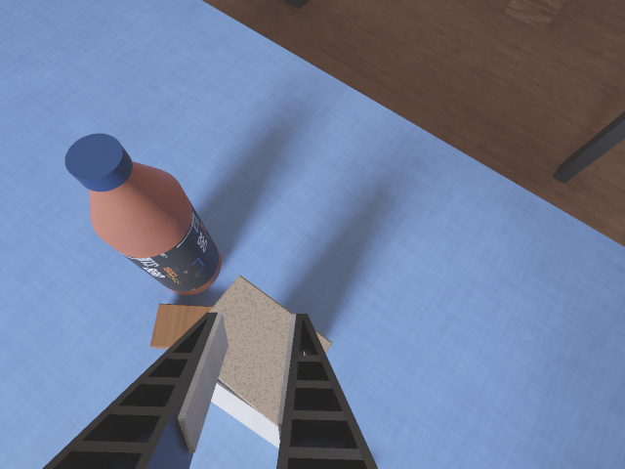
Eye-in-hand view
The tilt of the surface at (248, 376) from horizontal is 0°.
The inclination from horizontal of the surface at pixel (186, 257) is 90°.
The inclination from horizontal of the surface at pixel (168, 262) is 90°.
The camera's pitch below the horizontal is 67°.
